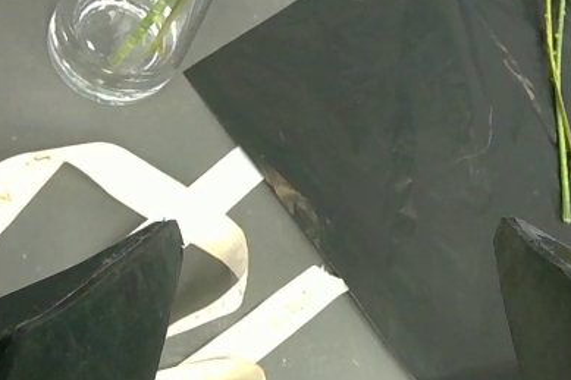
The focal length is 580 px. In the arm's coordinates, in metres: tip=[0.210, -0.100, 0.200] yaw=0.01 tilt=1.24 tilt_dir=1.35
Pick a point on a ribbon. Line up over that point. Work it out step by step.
Ribbon: pixel (2, 191)
Spot straight below the gripper: (141, 283)
Error right in the image: about -0.072 m
Error up in the image: about 0.040 m
Image right, in the arm's axes = (cos(yaw), sin(yaw)) = (cos(0.01), sin(0.01)) = (1.000, 0.010)
Image up, in the arm's axes = (-sin(yaw), cos(yaw)) = (-0.010, 1.000)
Move = error right * image right + error up * image up = -0.072 * (1.000, 0.010) + 0.040 * (-0.010, 1.000) = (-0.072, 0.039) m
Goal = tip + move = (0.210, -0.100) + (-0.072, 0.039) = (0.138, -0.061) m
Length of the move = sqrt((-0.072)^2 + 0.039^2) = 0.082 m
Lined up before the move (within 0.02 m)? 0.082 >= 0.02, so no
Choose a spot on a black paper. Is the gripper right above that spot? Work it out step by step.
Black paper: pixel (442, 144)
Spot straight below the gripper: (141, 283)
Error right in the image: about 0.218 m
Error up in the image: about 0.116 m
Image right, in the arm's axes = (cos(yaw), sin(yaw)) = (cos(0.01), sin(0.01)) = (1.000, 0.010)
Image up, in the arm's axes = (-sin(yaw), cos(yaw)) = (-0.010, 1.000)
Move = error right * image right + error up * image up = 0.218 * (1.000, 0.010) + 0.116 * (-0.010, 1.000) = (0.217, 0.118) m
Goal = tip + move = (0.210, -0.100) + (0.217, 0.118) = (0.427, 0.018) m
Length of the move = sqrt(0.217^2 + 0.118^2) = 0.247 m
Lined up (within 0.02 m)? 0.247 >= 0.02, so no
